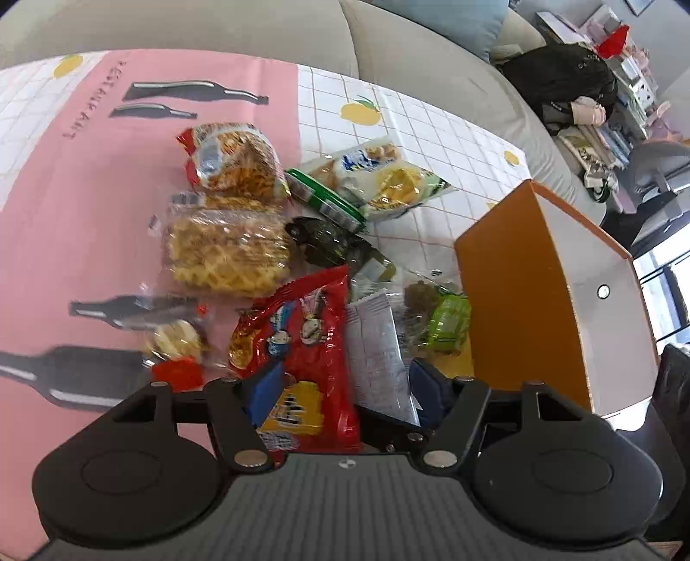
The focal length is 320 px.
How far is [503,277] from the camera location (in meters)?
0.265

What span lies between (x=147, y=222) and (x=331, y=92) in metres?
0.307

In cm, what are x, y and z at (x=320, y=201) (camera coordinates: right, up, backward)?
(-2.2, 7.3, -26.3)

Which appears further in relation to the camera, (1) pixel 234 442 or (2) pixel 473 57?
(2) pixel 473 57

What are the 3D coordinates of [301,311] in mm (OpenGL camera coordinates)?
(-23, -11, -162)

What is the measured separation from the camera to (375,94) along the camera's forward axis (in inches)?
16.71

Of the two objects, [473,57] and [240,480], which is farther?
[473,57]

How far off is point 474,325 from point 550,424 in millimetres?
240

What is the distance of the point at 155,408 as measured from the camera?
79 mm

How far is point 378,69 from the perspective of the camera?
492 millimetres

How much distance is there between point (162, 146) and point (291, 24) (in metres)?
0.414

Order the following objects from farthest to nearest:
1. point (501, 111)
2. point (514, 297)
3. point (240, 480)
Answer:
point (501, 111), point (514, 297), point (240, 480)

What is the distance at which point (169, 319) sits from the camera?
0.194 metres

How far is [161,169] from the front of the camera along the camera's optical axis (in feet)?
0.768

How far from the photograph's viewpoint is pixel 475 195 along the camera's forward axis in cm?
40.6

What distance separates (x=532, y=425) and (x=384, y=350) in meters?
0.100

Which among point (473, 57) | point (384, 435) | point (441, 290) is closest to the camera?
point (384, 435)

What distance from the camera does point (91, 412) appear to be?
14.5 centimetres

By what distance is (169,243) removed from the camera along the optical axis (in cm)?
19.0

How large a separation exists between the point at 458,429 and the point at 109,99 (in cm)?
41.8

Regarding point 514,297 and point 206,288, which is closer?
point 206,288

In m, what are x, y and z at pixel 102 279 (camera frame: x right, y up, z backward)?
(-0.175, 0.006, -0.182)

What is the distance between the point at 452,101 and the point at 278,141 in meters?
0.429
